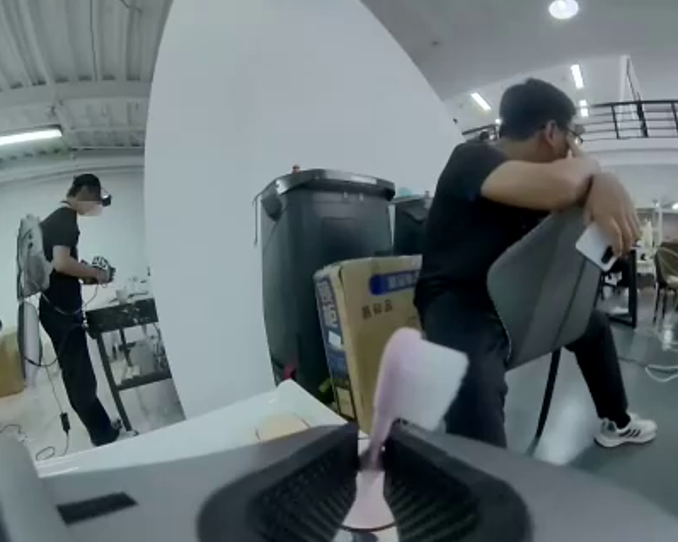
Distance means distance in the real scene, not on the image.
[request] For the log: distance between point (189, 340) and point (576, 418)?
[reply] 142.9cm
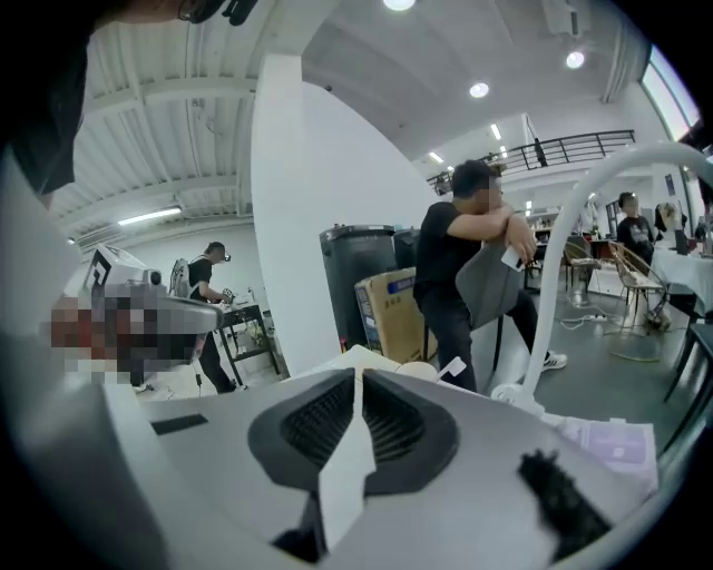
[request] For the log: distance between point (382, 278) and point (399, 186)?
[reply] 210.7cm
